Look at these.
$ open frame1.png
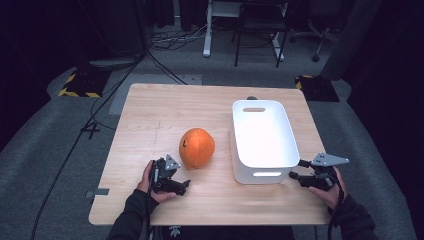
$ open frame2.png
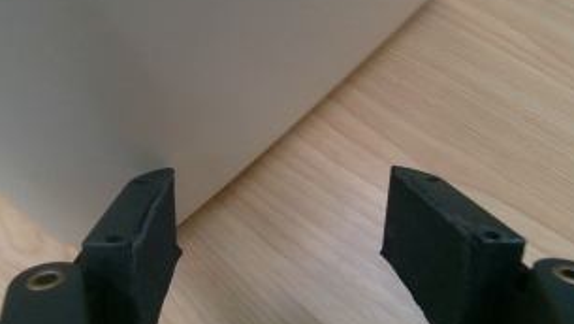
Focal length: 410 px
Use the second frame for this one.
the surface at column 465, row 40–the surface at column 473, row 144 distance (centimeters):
6.6
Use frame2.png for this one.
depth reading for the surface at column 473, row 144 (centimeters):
18.1
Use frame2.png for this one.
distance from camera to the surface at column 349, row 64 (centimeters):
19.1
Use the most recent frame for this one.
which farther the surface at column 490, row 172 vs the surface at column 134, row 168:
surface at column 490, row 172
